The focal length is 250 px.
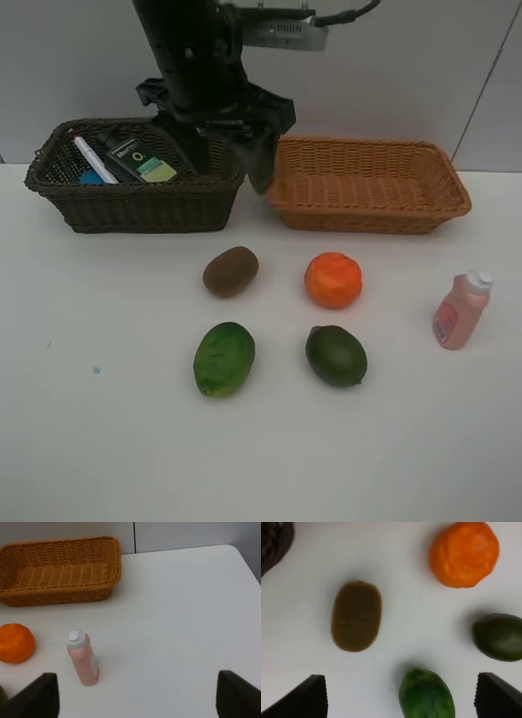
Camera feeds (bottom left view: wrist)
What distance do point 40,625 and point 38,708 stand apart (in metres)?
0.452

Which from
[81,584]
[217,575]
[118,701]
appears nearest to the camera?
[118,701]

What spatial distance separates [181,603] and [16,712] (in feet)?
1.611

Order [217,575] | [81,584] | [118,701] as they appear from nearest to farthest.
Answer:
[118,701] → [81,584] → [217,575]

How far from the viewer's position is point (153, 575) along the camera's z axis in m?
0.615

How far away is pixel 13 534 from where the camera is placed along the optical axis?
0.620 m

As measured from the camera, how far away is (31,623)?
1.711 ft

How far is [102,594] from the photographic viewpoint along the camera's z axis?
536mm

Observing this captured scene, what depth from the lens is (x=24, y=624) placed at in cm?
52.0

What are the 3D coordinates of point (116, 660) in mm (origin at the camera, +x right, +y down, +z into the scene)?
(-26, 72, 451)

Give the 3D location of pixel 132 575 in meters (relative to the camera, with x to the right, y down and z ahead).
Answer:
(0.004, -0.112, 0.618)

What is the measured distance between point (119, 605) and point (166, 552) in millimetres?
235

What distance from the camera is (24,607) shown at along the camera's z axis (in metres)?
0.553

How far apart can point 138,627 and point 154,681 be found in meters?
0.122

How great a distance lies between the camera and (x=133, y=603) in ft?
1.809

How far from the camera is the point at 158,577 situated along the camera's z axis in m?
0.608

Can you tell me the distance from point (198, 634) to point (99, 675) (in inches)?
7.99

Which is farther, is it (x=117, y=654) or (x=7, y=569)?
(x=7, y=569)

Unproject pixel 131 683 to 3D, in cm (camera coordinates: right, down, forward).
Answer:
(0.1, 10.5, 41.8)

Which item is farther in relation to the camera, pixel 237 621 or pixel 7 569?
pixel 7 569

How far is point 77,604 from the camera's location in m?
0.555

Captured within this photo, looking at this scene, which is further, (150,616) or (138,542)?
(138,542)

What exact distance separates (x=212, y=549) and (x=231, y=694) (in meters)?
0.655
